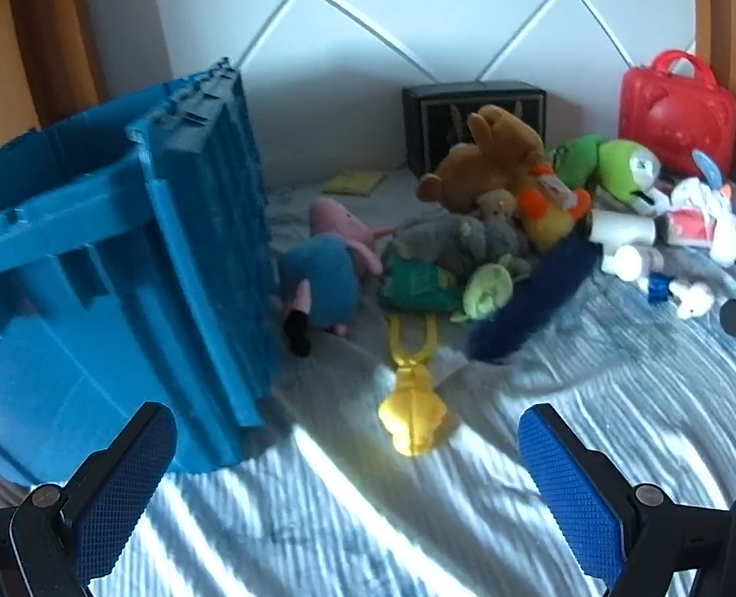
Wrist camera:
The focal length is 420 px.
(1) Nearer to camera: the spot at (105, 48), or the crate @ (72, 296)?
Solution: The crate @ (72, 296).
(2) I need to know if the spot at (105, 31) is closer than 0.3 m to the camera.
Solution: No.
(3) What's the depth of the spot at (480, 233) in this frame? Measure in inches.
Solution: 19.4 in.
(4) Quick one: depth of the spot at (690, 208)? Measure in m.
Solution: 0.529 m.
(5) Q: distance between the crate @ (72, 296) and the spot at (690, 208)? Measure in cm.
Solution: 78.8 cm.
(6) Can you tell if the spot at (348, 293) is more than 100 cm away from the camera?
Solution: No.
